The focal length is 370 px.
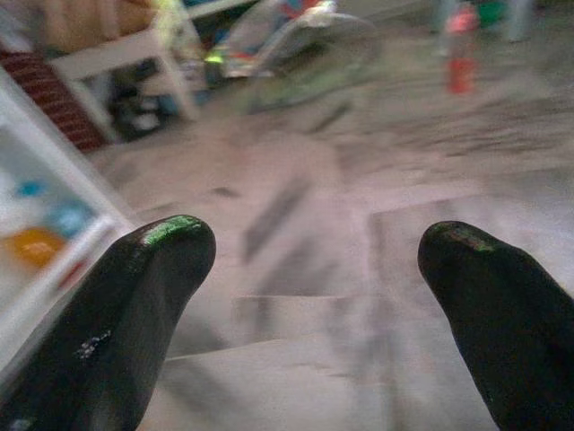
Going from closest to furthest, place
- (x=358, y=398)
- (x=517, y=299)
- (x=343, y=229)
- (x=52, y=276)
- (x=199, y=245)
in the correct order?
1. (x=517, y=299)
2. (x=199, y=245)
3. (x=52, y=276)
4. (x=358, y=398)
5. (x=343, y=229)

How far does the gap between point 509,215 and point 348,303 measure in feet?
1.503

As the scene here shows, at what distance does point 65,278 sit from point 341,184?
758mm

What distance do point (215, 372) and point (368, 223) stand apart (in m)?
0.538

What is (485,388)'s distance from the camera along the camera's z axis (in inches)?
3.02

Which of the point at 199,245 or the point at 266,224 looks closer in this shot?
the point at 199,245

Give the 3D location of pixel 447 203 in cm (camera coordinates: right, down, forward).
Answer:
(42.1, -3.2, 96.6)

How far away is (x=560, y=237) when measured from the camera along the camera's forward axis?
2.744 feet

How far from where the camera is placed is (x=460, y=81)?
4.034 feet

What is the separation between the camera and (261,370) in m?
0.827

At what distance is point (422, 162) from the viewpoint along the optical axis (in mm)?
1085

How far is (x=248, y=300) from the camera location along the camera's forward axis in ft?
3.083

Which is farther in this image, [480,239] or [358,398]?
[358,398]

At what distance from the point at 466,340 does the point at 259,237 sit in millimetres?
990

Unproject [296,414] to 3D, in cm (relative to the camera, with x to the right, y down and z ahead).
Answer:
(1.6, 41.0, 74.9)

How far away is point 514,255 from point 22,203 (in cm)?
73.1

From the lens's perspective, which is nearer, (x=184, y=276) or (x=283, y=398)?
(x=184, y=276)

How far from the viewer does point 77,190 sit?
63.3cm

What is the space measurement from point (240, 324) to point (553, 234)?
2.539 ft

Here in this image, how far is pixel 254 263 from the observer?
39.68 inches

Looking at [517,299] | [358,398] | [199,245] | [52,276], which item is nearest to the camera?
[517,299]

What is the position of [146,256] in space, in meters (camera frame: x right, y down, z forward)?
(-0.028, 0.008, 0.071)

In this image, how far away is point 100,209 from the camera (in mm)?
666
